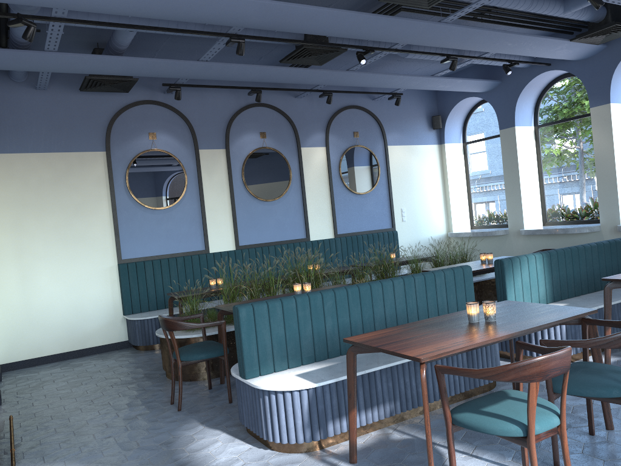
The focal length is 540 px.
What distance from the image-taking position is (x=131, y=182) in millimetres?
7412

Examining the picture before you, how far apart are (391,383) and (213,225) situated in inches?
192

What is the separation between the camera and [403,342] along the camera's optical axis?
297 cm

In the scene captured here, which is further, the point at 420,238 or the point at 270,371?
the point at 420,238

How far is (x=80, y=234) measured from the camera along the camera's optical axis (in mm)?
7081

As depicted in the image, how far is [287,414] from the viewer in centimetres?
340

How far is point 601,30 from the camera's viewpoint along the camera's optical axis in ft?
21.4

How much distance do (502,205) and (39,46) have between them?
773cm

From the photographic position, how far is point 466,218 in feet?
34.2

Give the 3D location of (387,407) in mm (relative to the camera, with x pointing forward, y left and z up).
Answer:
(3685, -530, -1195)

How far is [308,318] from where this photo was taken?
387 centimetres

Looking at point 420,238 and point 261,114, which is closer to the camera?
point 261,114

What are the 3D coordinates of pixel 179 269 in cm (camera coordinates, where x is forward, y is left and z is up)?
(764, 186, -52)

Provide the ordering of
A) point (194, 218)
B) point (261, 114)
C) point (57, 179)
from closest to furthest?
point (57, 179), point (194, 218), point (261, 114)

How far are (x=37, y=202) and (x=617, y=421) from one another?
260 inches

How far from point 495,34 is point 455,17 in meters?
0.85

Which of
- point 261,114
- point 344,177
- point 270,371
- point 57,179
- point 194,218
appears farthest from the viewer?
point 344,177

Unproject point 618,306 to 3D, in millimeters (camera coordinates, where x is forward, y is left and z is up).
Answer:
(5064, -2904, -694)

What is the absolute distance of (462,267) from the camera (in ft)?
15.3

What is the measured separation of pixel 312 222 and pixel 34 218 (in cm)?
406

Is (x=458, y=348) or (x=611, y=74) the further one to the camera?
(x=611, y=74)

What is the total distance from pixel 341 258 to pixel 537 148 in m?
3.78

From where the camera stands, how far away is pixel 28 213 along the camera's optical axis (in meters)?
6.79
